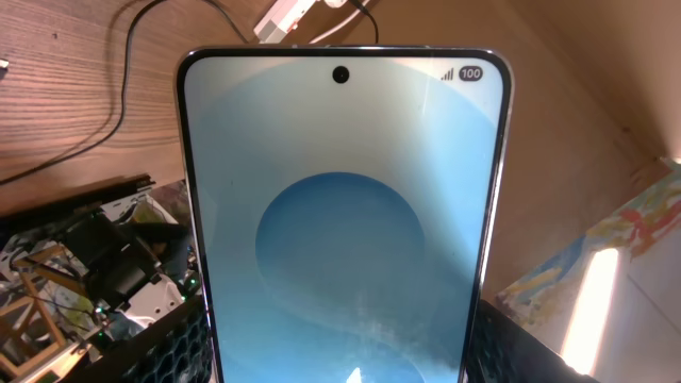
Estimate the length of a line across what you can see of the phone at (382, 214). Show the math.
Actual size ~ 7.2 cm
Opposite edges: (193, 214), (493, 214)
Size in pixels = 493 - 193 = 300 px
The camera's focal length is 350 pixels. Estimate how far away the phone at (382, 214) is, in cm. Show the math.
Distance = focal length * actual size / size in pixels = 350 * 7.2 / 300 = 8.4 cm
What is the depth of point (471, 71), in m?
0.072
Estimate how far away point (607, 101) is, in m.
0.766
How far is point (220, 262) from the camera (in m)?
0.088
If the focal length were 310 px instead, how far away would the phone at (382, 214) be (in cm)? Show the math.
Distance = focal length * actual size / size in pixels = 310 * 7.2 / 300 = 7.4 cm
